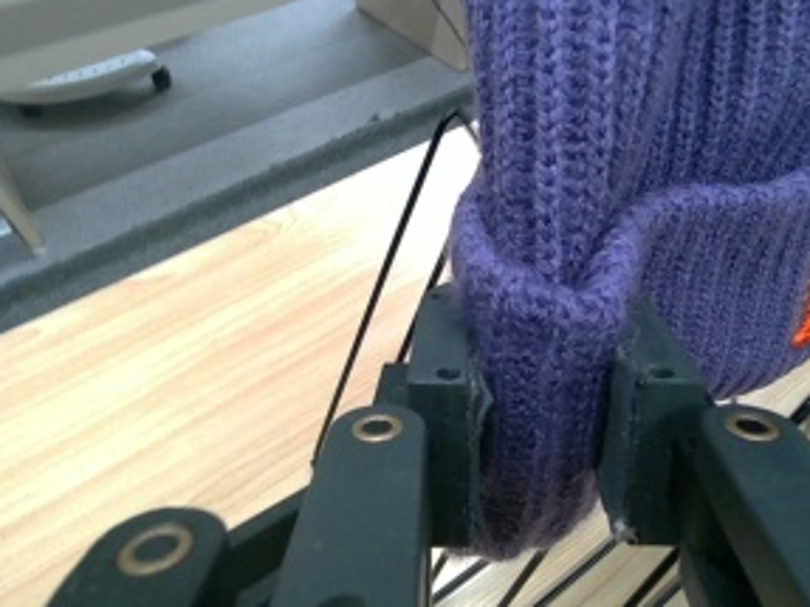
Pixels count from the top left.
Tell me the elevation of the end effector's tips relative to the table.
Approx. 21.0 cm
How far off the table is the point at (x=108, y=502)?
Approx. 0.0 cm
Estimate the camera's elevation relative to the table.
Approx. 29.9 cm
